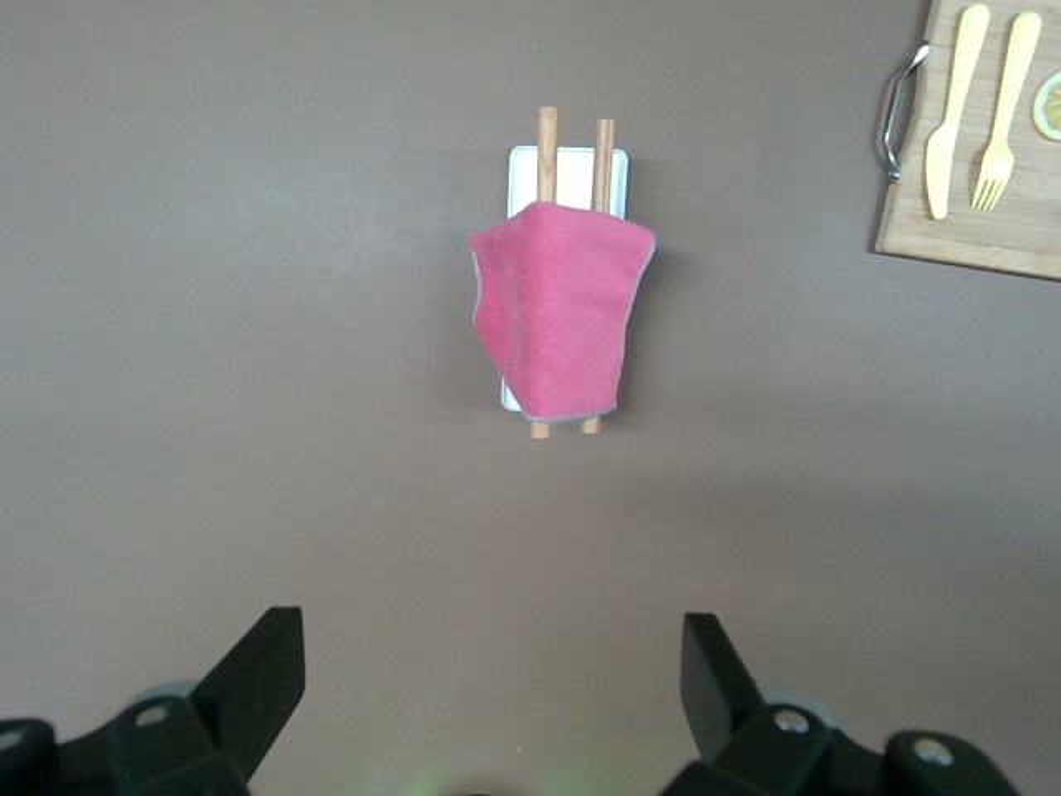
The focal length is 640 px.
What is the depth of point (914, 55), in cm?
55.9
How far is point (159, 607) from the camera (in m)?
0.661
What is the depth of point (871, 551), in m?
0.630
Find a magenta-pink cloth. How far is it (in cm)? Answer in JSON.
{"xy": [557, 269], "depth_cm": 46.8}
